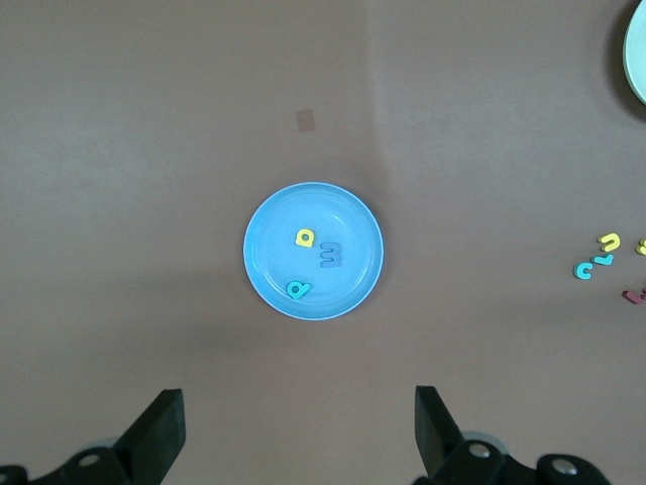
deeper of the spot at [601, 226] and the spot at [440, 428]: the spot at [601, 226]
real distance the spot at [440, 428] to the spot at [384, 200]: 0.47 m
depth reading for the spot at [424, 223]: 0.57 m
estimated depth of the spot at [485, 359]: 0.59 m
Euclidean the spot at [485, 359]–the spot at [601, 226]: 0.26 m
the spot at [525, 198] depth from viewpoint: 0.56 m
